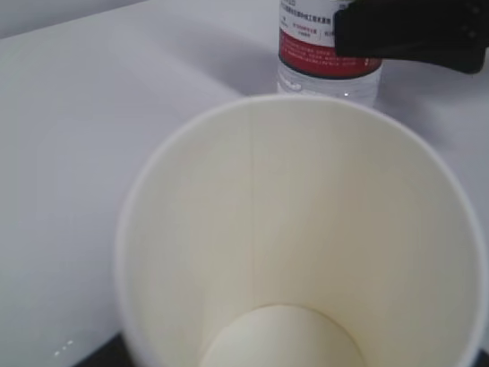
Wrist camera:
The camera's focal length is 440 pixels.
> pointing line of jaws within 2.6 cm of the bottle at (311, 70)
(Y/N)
N
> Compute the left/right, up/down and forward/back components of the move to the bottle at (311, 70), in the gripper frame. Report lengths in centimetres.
1.1 cm right, 4.2 cm up, 15.9 cm forward
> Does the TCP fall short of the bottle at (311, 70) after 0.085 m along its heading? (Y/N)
Y
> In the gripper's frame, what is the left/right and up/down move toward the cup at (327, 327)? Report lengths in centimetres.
1.2 cm right, 3.4 cm down
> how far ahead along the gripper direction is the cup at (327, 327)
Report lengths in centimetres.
around 3.0 cm
